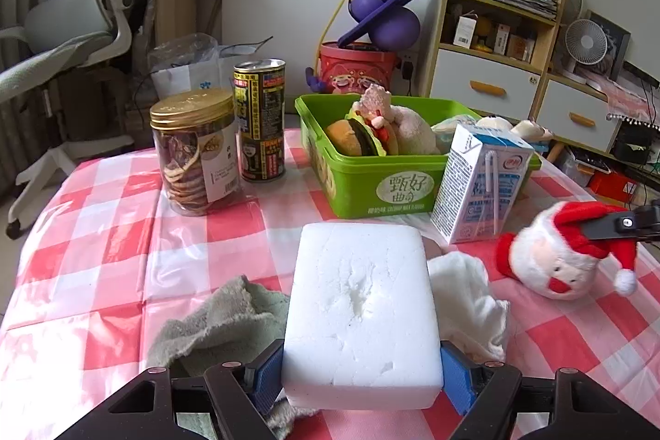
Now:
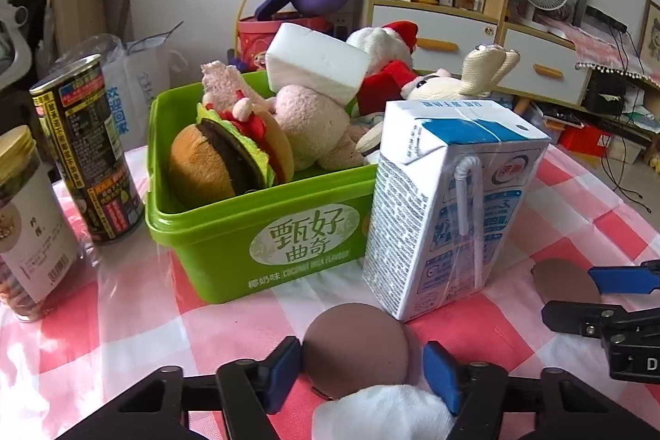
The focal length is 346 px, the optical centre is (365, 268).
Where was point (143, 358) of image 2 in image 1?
[298, 238]
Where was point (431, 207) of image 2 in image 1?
[473, 172]
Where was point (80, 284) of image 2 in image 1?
[240, 200]
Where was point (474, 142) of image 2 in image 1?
[494, 144]
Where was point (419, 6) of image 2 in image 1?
[476, 53]
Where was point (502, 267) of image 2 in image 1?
[512, 230]
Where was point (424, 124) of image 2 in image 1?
[473, 134]
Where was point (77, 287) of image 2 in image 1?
[238, 201]
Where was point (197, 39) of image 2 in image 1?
[280, 53]
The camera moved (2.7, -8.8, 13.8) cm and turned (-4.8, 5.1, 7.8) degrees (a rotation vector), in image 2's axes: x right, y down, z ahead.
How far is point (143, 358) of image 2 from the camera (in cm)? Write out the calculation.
In image 1: (298, 238)
Lens distortion: too large to triangulate
Depth ≈ 14.9 cm
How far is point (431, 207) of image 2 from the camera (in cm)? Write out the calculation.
In image 1: (473, 172)
Lens distortion: too large to triangulate
Depth ≈ 12.3 cm
